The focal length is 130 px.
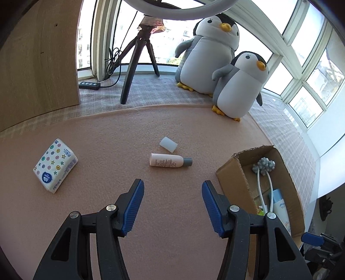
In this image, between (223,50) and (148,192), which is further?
(223,50)

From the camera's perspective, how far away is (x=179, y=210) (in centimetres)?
18.9

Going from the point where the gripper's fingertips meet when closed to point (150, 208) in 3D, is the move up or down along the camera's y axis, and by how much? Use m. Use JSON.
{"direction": "down", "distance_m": 0.056}

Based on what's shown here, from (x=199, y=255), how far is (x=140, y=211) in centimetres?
11.7

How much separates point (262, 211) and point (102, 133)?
0.354 metres

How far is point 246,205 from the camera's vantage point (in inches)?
6.57

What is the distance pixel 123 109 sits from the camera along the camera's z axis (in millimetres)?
271

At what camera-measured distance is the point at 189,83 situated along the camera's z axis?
15.17 inches

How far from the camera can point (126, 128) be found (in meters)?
0.249

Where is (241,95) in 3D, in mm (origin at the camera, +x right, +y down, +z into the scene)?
(179, -135, 297)

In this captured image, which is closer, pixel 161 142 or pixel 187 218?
pixel 187 218

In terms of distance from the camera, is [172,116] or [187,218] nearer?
[187,218]

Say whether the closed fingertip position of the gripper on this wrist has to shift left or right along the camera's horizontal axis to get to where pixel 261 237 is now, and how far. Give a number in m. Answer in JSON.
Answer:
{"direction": "right", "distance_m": 0.055}

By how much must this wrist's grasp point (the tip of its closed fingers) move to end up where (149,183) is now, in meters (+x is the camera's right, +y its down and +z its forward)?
(-0.038, 0.022, 0.071)

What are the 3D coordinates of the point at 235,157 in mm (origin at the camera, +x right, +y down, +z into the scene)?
(99, 16, 192)

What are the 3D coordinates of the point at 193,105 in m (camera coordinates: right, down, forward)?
(0.055, -0.115, 0.350)

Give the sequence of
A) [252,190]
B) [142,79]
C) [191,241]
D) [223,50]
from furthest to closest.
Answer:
[142,79] → [223,50] → [252,190] → [191,241]

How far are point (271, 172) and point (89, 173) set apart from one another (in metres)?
0.394

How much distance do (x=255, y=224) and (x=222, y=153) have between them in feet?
0.759

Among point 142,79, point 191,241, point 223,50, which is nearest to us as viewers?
point 191,241

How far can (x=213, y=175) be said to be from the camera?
242 mm

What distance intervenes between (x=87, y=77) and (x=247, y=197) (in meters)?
0.492

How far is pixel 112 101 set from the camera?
283 mm

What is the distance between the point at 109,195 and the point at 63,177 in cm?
8.4

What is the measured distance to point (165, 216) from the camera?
0.583 ft

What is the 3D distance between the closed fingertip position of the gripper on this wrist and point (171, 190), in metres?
0.082

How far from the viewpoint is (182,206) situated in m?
0.194
